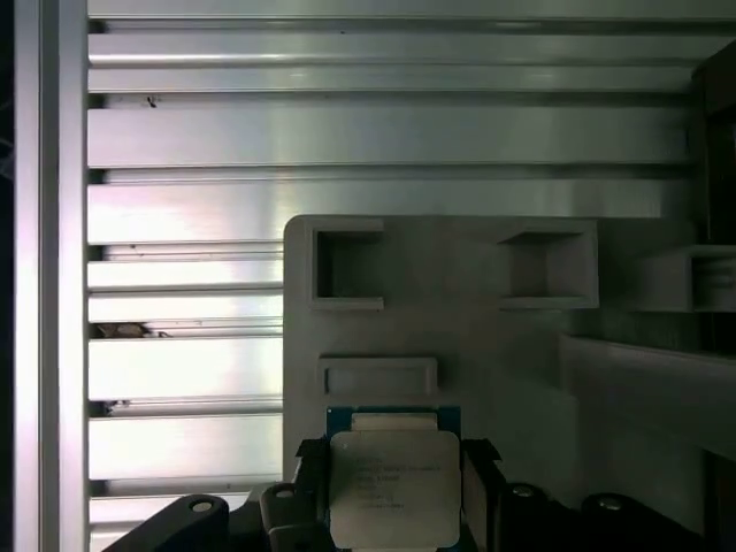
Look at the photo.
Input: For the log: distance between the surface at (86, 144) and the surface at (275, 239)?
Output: About 4.3 inches apart.
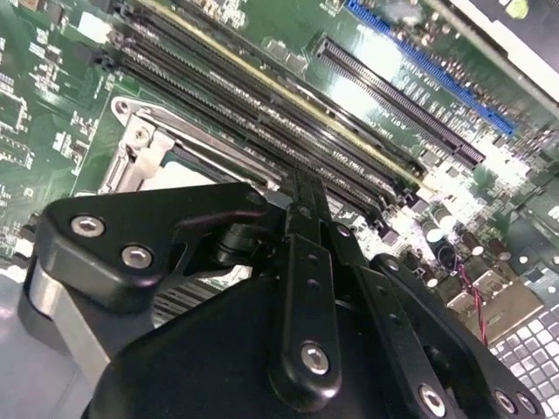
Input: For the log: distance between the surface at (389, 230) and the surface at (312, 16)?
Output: About 3.9 inches apart.
